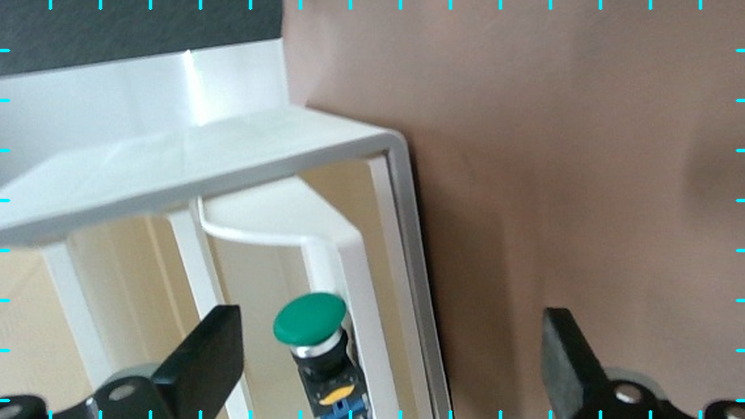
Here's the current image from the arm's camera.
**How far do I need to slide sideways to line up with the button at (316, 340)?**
I'd say 4.6 cm left.

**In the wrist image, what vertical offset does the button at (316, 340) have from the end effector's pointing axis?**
5.0 cm down in the tool frame.

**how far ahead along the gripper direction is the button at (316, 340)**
That'd be 9.7 cm.

